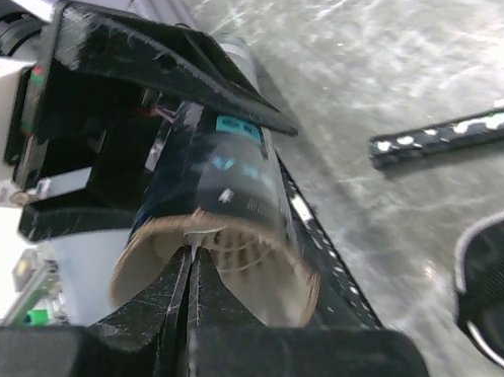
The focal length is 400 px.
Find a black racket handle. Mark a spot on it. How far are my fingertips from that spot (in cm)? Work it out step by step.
Where the fingertips would meet: at (194, 256), depth ≈ 14.9 cm
Black racket handle: at (503, 123), depth ≈ 27.1 cm
Forward = object depth − fingertip depth = 27.1 − 14.9 = 12.2 cm
Right of the fingertips ≈ 20.8 cm
Down from the fingertips ≈ -7.6 cm
Straight-line distance = √(forward² + right² + down²) = √(12.2² + 20.8² + (-7.6)²) = 25.3 cm
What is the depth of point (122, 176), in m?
0.250
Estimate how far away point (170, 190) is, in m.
0.142
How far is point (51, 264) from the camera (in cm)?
77.7
